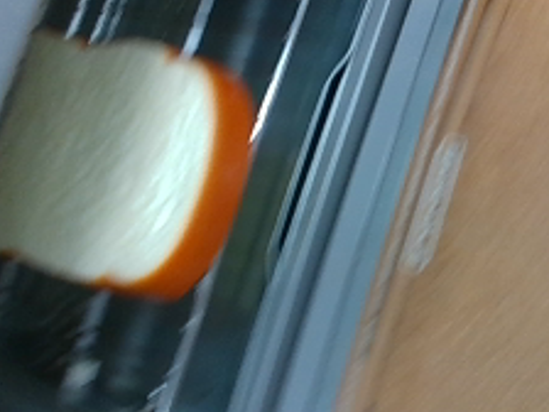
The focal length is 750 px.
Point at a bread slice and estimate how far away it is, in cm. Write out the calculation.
Position in the image: (113, 175)
Endpoints: (78, 280), (156, 45)
Apparent size = √((156 − 78)² + (280 − 45)²) = 248 px
True size ≈ 9.7 cm
Depth = focal length × true size / apparent size = 750 × 9.7 / 248 = 29.3 cm
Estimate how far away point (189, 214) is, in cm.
27.0
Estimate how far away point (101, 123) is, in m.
0.305
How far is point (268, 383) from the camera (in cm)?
32.1
